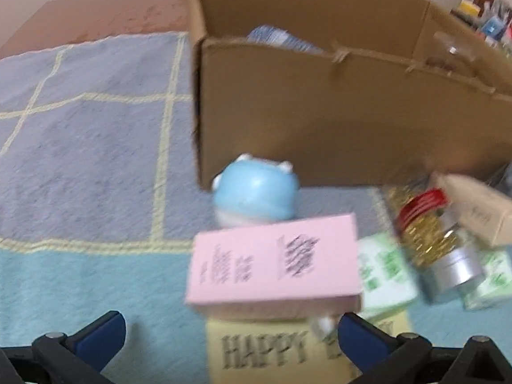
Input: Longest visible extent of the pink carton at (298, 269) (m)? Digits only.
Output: 0.08
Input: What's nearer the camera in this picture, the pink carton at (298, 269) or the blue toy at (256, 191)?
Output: pink carton
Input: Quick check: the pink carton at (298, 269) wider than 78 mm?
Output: no
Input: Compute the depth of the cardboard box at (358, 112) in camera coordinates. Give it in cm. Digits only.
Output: 16
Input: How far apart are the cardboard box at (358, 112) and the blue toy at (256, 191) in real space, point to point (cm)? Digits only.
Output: 7
